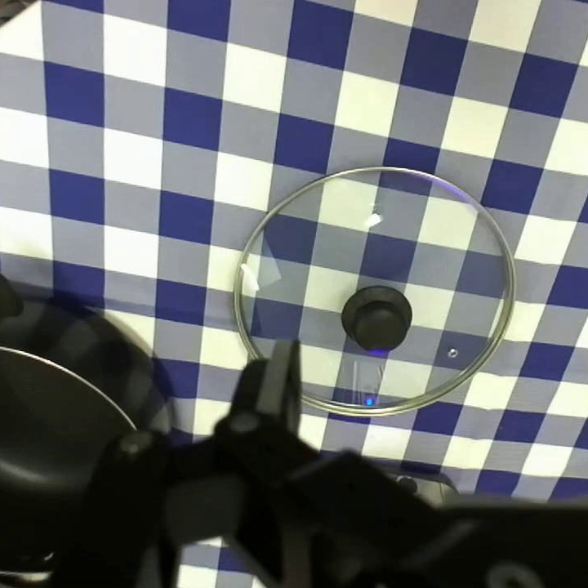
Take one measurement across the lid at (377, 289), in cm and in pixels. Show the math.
Real span ≈ 24.4 cm
Opposite edges: (276, 205), (475, 371)
Span in the image = sqrt((475 - 276)^2 + (371 - 205)^2) = 259 px
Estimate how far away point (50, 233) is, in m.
0.500
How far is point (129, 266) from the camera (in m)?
0.517
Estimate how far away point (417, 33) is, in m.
0.433
